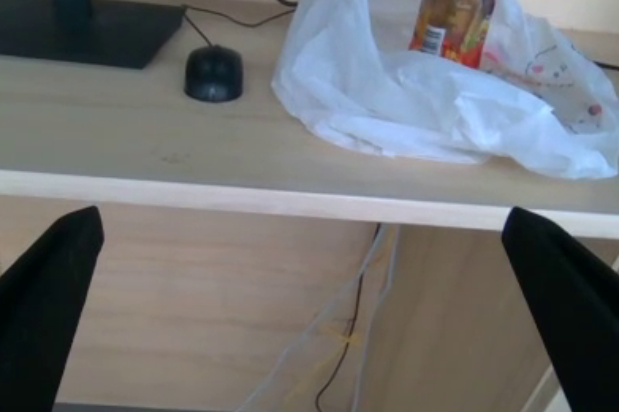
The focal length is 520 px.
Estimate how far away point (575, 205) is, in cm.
34.2
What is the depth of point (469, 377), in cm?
60.7
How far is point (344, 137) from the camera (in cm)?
37.9
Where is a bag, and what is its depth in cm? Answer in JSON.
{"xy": [380, 97], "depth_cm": 37.0}
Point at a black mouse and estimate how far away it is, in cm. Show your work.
Position in the image: (214, 70)
Endpoints: (186, 74), (243, 74)
Size in pixels = 243 - 186 = 57 px
Actual size ≈ 4.8 cm
Distance = focal length * actual size / size in pixels = 520 * 4.8 / 57 = 43.8 cm
